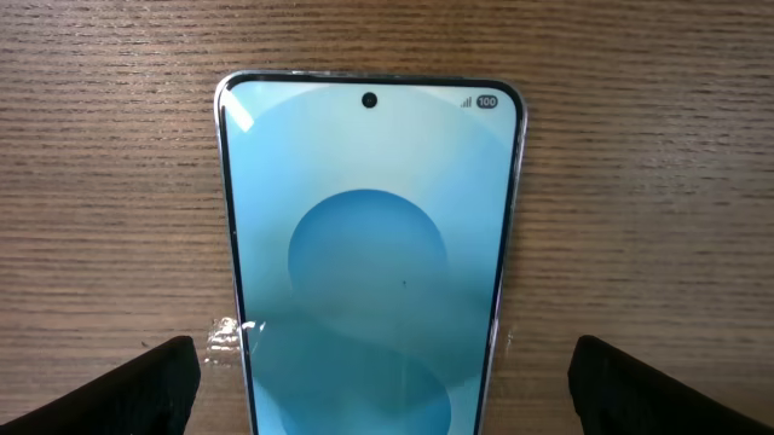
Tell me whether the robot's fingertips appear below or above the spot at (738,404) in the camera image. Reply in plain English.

The robot's fingertips appear above the spot at (738,404) in the camera image.

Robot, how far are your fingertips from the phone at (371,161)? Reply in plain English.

Measured at the fingertips, my distance to the phone at (371,161) is 2 inches.

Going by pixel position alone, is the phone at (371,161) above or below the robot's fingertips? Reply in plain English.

In the image, the phone at (371,161) is above the robot's fingertips.

